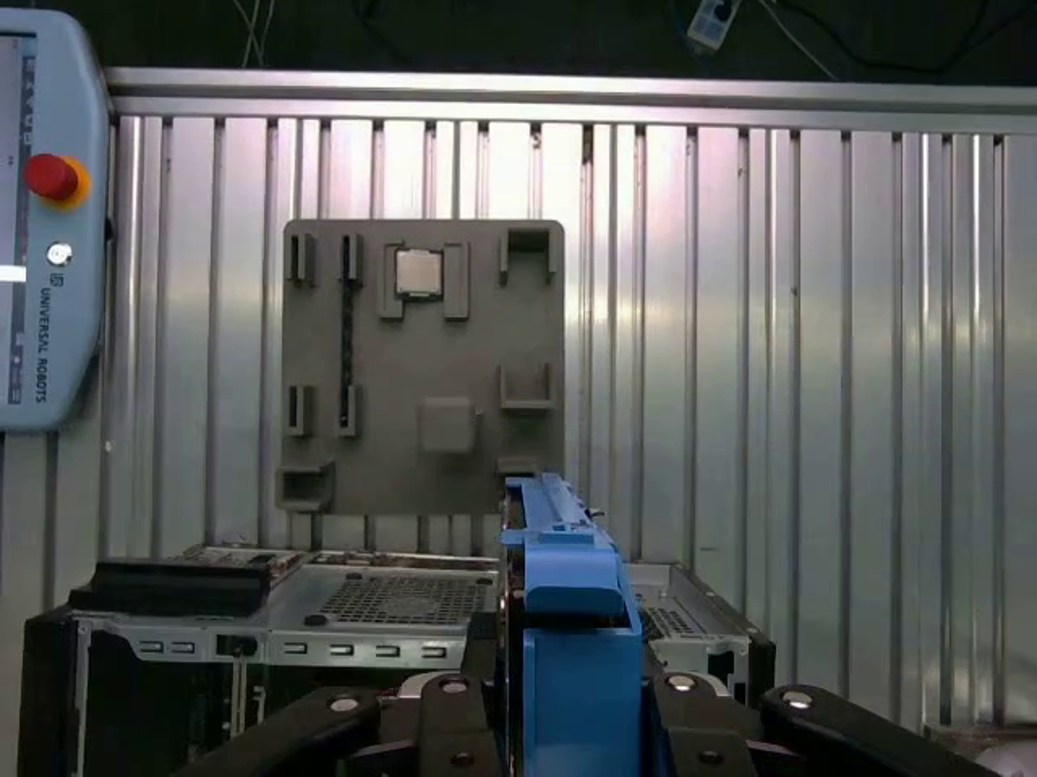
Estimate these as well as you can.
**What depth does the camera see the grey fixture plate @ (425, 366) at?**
Measured from the camera, the grey fixture plate @ (425, 366) is 47.4 cm away.

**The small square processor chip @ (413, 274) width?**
Width-wise, the small square processor chip @ (413, 274) comes in at 3.3 cm.

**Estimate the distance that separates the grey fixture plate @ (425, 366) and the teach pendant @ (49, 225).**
The Euclidean distance from the grey fixture plate @ (425, 366) to the teach pendant @ (49, 225) measures 28.1 cm.

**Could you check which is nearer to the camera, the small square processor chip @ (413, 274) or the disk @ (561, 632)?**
Looking at the small square processor chip @ (413, 274) and the disk @ (561, 632), what sits nearer the lens is the disk.

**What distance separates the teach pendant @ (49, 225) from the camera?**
The camera sees the teach pendant @ (49, 225) at a depth of 44.7 cm.

